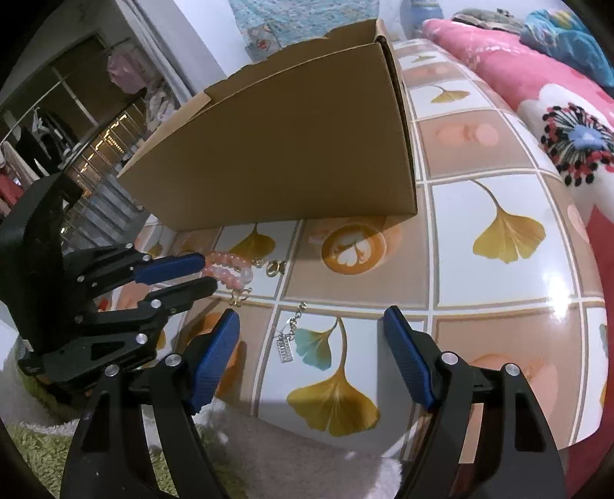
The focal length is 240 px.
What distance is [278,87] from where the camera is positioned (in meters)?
0.089

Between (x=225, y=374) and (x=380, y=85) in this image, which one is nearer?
(x=380, y=85)

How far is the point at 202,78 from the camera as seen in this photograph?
1.325 metres

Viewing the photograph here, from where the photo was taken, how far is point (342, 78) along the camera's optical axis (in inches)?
3.16

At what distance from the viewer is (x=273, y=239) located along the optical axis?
0.194 metres

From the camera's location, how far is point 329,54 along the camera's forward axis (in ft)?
0.233

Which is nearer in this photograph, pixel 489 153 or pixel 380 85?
pixel 380 85

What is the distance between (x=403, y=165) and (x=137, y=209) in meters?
2.773

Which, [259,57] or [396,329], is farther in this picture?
[259,57]

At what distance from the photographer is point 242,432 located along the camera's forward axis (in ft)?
0.388

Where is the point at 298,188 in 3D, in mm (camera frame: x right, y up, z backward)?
(-11, 44, -156)

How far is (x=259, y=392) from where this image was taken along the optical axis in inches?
5.06

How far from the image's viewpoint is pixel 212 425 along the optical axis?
127 mm

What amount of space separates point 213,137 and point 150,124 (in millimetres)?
2268

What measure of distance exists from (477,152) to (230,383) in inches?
10.20

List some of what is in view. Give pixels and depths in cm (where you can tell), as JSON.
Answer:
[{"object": "ginkgo-patterned table", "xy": [499, 269], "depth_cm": 10.3}, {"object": "pink floral blanket", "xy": [537, 96]}, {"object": "tall box", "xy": [288, 154], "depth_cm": 12.9}, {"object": "tag", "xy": [285, 342], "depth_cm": 14.0}]

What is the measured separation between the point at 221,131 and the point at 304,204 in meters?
0.080

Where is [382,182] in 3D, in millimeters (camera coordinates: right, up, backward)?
(41, 42, -133)
